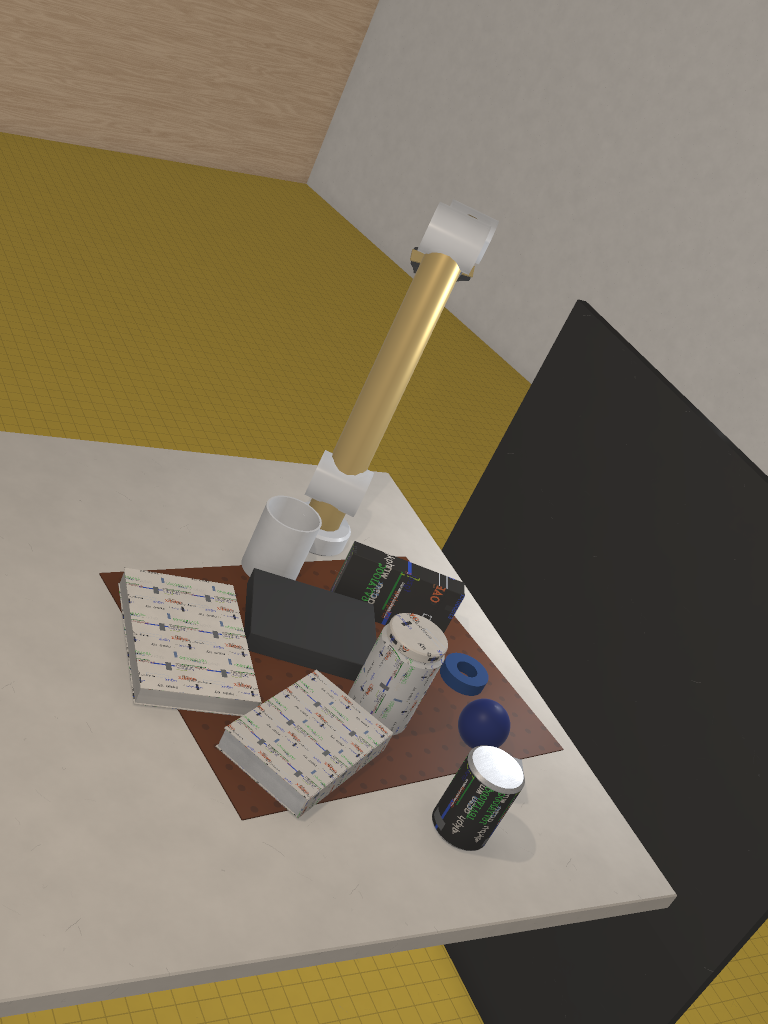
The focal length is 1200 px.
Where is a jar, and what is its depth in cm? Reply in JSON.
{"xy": [400, 670], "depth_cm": 147.7}
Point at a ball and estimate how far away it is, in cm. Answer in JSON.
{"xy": [484, 723], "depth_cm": 155.2}
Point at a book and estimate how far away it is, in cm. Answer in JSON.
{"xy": [186, 644], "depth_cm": 148.5}
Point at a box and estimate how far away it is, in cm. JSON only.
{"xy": [308, 625], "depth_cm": 161.4}
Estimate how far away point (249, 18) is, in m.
4.973
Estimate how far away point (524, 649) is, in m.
2.121
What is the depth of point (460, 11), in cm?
494.8
